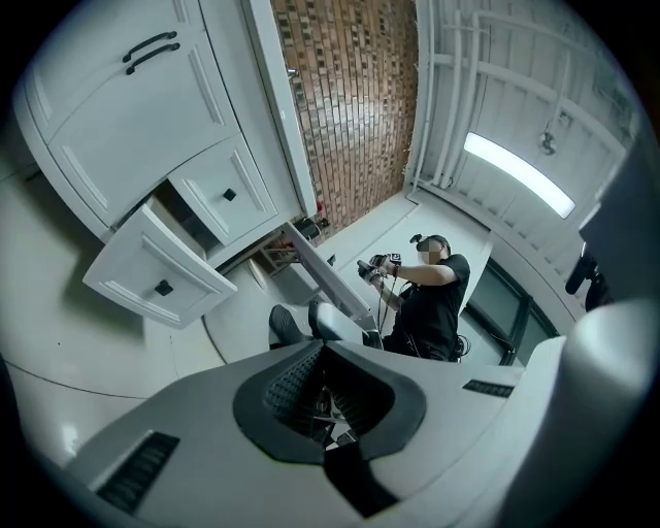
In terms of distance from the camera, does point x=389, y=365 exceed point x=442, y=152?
No
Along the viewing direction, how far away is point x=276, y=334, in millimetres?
About 132 millimetres.
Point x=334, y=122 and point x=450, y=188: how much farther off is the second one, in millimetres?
By about 678 millimetres.
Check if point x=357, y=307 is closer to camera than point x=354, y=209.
Yes
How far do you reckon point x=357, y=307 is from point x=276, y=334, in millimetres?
About 613 millimetres.
